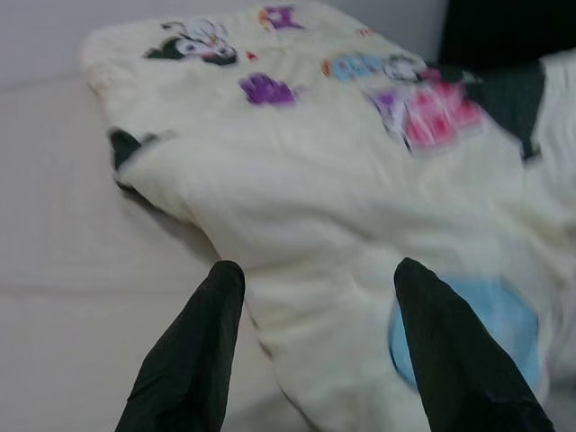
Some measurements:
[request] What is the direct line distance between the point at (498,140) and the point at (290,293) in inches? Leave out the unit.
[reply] 8.4
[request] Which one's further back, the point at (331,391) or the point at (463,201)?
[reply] point at (463,201)
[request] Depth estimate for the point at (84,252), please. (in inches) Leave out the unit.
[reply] 15.5
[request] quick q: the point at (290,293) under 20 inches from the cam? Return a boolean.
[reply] True
